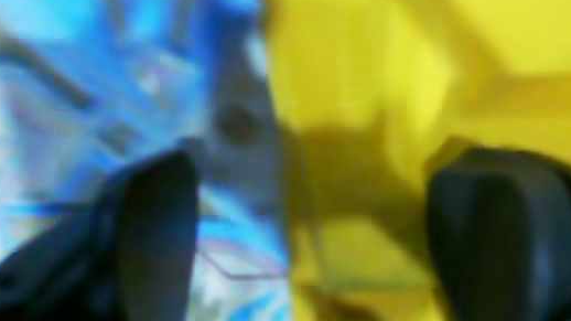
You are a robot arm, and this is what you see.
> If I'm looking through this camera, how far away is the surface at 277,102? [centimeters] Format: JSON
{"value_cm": 13.4}
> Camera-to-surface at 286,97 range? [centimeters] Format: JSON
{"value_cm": 13.3}
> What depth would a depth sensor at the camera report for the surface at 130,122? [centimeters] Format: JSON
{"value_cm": 14.5}
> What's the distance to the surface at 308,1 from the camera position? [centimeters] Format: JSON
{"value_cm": 12.5}
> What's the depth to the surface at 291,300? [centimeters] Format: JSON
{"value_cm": 15.1}
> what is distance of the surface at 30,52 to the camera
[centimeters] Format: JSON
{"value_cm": 14.6}
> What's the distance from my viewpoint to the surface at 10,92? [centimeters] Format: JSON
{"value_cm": 14.9}
